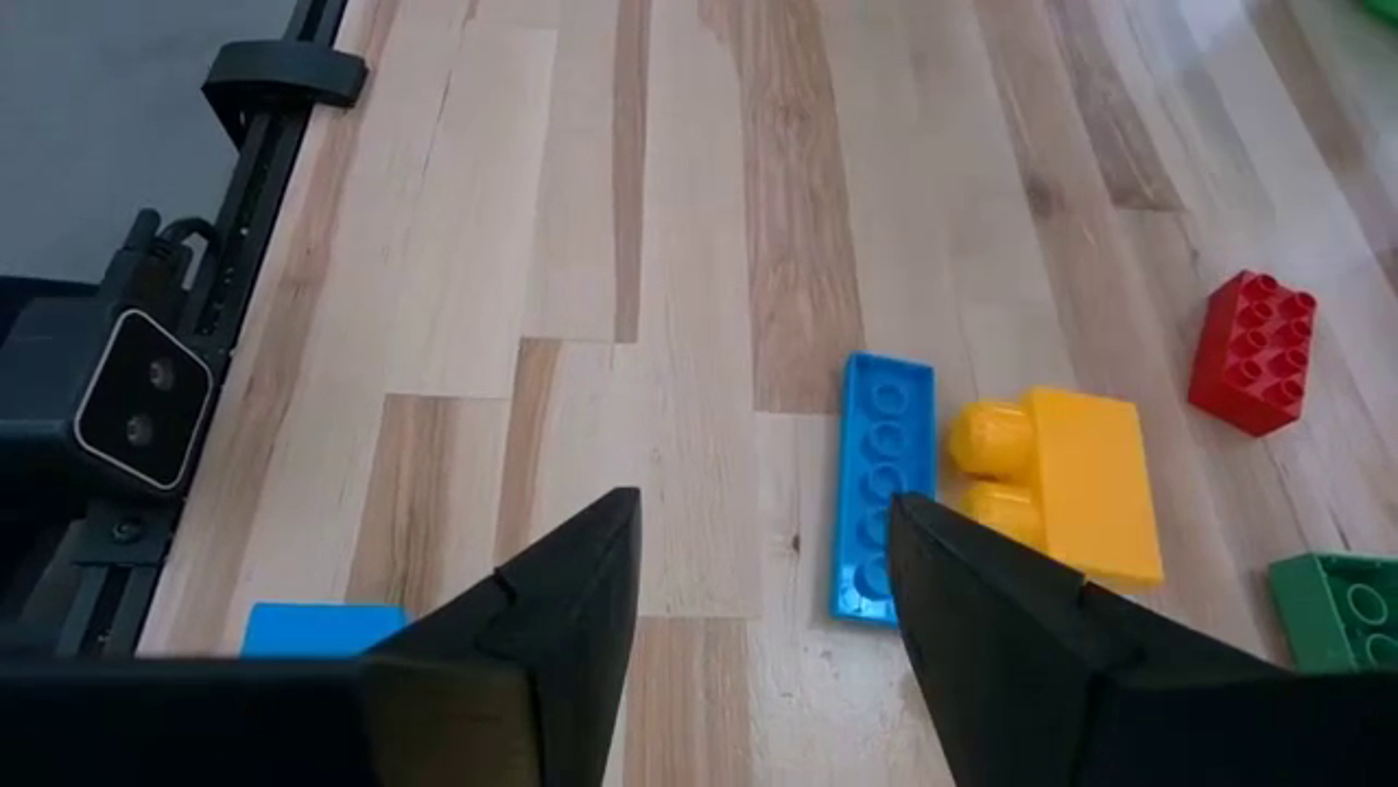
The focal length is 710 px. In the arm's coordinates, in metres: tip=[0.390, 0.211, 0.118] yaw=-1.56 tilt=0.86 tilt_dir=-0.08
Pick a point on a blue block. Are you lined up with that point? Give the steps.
Blue block: at (885, 425)
Spot straight below the gripper: (691, 648)
Error right in the image: about 0.069 m
Error up in the image: about 0.075 m
Image right, in the arm's axes = (cos(yaw), sin(yaw)) = (cos(-1.56), sin(-1.56)) = (0.011, -1.000)
Image up, in the arm's axes = (-sin(yaw), cos(yaw)) = (1.000, 0.011)
Move = error right * image right + error up * image up = 0.069 * (0.011, -1.000) + 0.075 * (1.000, 0.011) = (0.076, -0.068) m
New position = tip + move = (0.390, 0.211) + (0.076, -0.068) = (0.466, 0.143) m
Distance to move = sqrt(0.076^2 + (-0.068)^2) = 0.102 m
Lined up (within 0.02 m)? 0.102 >= 0.02, so no
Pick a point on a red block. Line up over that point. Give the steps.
Red block: at (1254, 342)
Spot straight below the gripper: (691, 648)
Error right in the image: about 0.226 m
Error up in the image: about 0.118 m
Image right, in the arm's axes = (cos(yaw), sin(yaw)) = (cos(-1.56), sin(-1.56)) = (0.011, -1.000)
Image up, in the arm's axes = (-sin(yaw), cos(yaw)) = (1.000, 0.011)
Move = error right * image right + error up * image up = 0.226 * (0.011, -1.000) + 0.118 * (1.000, 0.011) = (0.120, -0.225) m
New position = tip + move = (0.390, 0.211) + (0.120, -0.225) = (0.510, -0.014) m
Distance to move = sqrt(0.120^2 + (-0.225)^2) = 0.255 m
Lined up before the move (within 0.02 m)? 0.255 >= 0.02, so no
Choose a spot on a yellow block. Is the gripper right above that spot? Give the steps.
Yellow block: at (1056, 449)
Spot straight below the gripper: (691, 648)
Error right in the image: about 0.120 m
Error up in the image: about 0.061 m
Image right, in the arm's axes = (cos(yaw), sin(yaw)) = (cos(-1.56), sin(-1.56)) = (0.011, -1.000)
Image up, in the arm's axes = (-sin(yaw), cos(yaw)) = (1.000, 0.011)
Move = error right * image right + error up * image up = 0.120 * (0.011, -1.000) + 0.061 * (1.000, 0.011) = (0.062, -0.119) m
New position = tip + move = (0.390, 0.211) + (0.062, -0.119) = (0.452, 0.092) m
Distance to move = sqrt(0.062^2 + (-0.119)^2) = 0.134 m
Lined up (within 0.02 m)? 0.134 >= 0.02, so no
